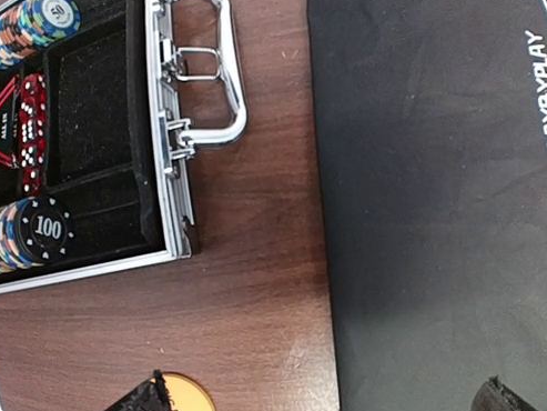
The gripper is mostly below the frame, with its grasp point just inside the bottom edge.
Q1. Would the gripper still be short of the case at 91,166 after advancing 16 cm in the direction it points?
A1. no

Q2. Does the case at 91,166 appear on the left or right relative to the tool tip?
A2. left

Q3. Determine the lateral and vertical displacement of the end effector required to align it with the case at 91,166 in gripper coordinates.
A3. left 13.3 cm, up 3.4 cm

